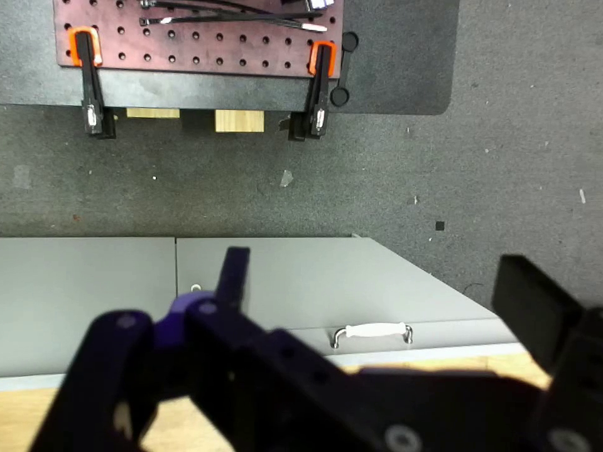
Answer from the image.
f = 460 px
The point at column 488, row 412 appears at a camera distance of 9cm.
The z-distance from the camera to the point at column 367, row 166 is 127cm.
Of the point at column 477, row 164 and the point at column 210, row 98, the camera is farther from the point at column 477, row 164.
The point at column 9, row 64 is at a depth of 37cm.
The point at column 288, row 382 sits 8cm from the camera.
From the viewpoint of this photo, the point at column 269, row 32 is 41cm away.
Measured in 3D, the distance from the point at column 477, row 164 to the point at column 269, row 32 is 107cm.
